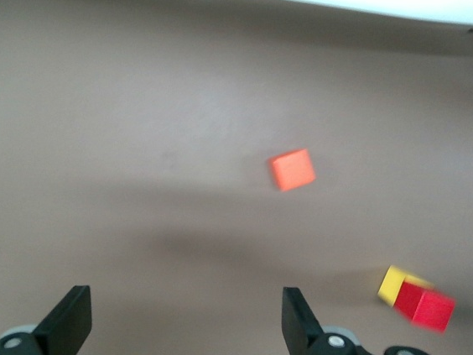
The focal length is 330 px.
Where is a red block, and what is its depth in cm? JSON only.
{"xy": [428, 308], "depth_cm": 45.9}
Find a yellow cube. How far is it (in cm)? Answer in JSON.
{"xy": [394, 277], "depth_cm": 53.4}
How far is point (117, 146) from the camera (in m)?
0.53
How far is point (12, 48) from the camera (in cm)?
51.6
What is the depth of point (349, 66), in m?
0.53
